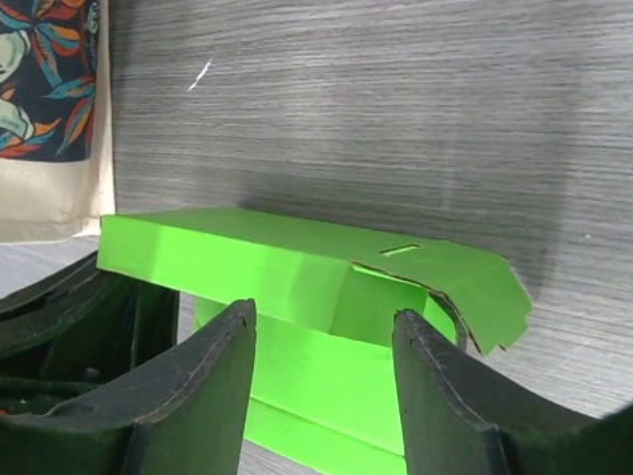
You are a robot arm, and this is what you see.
Question: Give the along-axis distance from the fingertip plane to the paper box located at 327,284. Give it in inches. Just the number.
Answer: 0.6

